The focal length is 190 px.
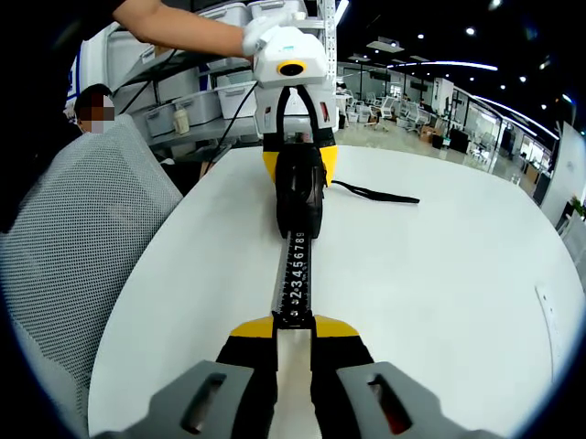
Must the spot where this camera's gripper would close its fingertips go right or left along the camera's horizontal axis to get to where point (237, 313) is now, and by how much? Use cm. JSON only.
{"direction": "left", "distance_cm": 5.2}

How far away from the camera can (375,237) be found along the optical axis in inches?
8.08

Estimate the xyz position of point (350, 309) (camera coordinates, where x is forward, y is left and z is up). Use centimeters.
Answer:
(14.4, -4.4, -6.8)

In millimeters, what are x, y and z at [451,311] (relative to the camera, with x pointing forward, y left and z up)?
(125, -147, -80)

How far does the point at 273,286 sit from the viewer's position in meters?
0.16

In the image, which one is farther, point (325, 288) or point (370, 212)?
point (370, 212)

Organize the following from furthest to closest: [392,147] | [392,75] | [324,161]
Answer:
[392,75]
[392,147]
[324,161]

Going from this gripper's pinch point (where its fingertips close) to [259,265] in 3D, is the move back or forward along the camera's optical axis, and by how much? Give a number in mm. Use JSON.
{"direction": "forward", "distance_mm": 56}

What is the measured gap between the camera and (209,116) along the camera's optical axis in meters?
1.06

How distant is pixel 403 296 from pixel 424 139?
455.9 centimetres

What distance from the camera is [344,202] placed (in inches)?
10.10

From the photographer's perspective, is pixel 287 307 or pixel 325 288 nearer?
pixel 287 307

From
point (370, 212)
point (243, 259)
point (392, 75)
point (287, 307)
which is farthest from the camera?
point (392, 75)

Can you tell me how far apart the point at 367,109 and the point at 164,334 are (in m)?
4.62

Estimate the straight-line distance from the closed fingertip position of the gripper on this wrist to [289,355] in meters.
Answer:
0.03

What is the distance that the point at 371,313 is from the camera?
0.14 metres

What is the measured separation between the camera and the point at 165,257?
0.619ft

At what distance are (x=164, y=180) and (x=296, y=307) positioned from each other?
0.29m

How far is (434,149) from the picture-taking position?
2.98 m

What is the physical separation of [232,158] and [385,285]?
39.9 cm

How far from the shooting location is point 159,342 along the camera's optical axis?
114 mm

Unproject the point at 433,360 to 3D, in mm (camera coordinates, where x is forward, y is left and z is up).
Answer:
(96, -109, -107)

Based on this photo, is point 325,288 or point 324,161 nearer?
point 325,288

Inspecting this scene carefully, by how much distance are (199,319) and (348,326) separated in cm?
12.3

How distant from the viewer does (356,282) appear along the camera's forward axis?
0.16 m

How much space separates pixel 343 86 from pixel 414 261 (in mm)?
4970

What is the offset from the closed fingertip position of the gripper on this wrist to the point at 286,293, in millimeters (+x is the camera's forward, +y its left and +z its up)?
(8, 11, 14)
